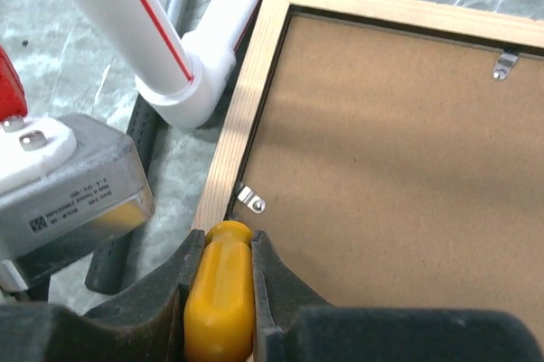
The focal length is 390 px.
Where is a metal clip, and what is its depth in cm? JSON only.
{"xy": [505, 63], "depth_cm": 20.1}
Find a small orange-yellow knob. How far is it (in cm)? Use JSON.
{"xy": [218, 320], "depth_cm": 8.4}
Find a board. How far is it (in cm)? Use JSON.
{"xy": [431, 170], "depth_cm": 19.8}
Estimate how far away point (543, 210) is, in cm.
18.7
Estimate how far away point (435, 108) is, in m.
0.203
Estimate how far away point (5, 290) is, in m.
0.095
